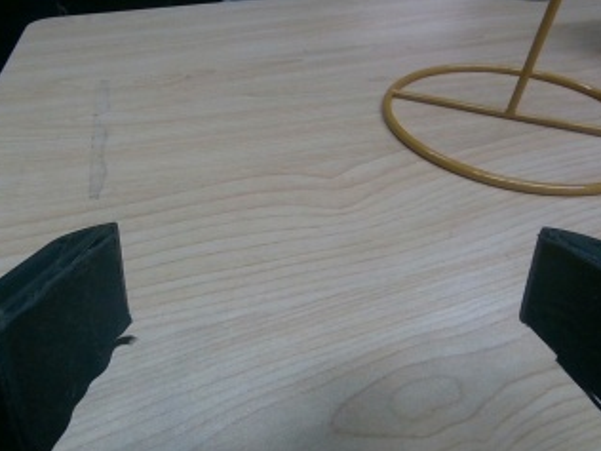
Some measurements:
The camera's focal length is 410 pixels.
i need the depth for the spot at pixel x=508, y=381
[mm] Approximately 136 mm
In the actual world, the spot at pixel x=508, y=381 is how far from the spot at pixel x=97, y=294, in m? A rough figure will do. Approximately 0.13 m
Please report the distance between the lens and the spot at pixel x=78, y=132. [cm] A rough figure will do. Approximately 25 cm
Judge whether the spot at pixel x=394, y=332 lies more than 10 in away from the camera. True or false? False
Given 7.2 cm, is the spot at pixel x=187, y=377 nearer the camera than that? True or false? False
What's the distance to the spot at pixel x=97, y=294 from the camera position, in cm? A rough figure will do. Approximately 8 cm
